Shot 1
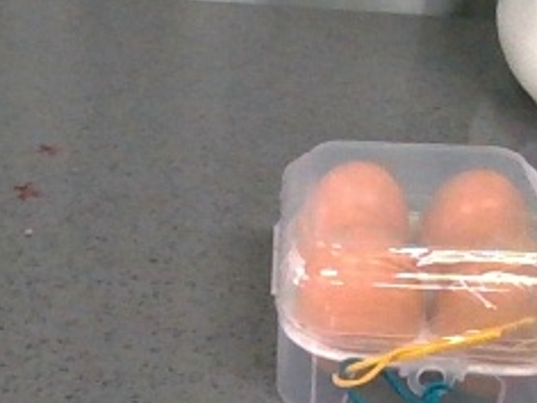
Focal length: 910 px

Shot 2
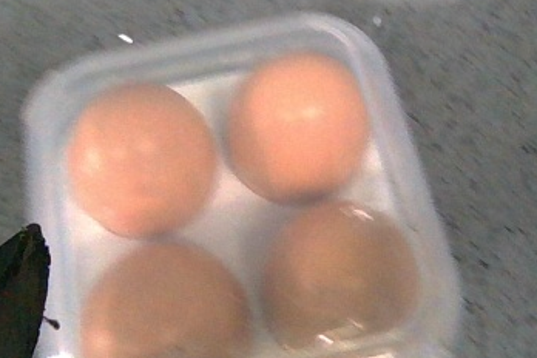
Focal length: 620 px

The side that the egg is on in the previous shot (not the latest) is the right.
